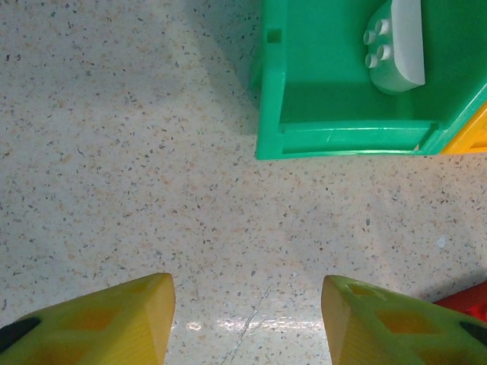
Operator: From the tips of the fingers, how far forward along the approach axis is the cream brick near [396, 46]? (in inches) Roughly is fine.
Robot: Around 5in to go.
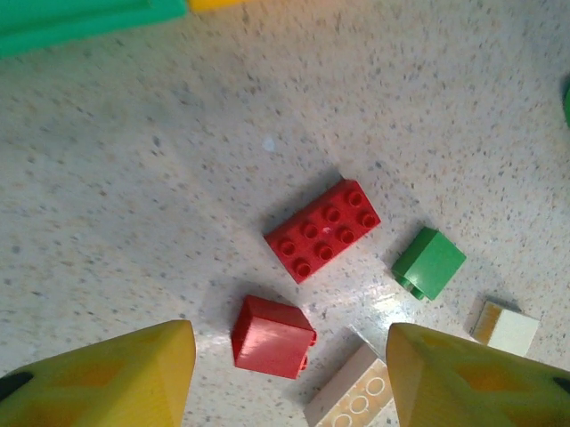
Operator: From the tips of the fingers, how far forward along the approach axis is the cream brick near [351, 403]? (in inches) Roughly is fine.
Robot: Around 3in to go.
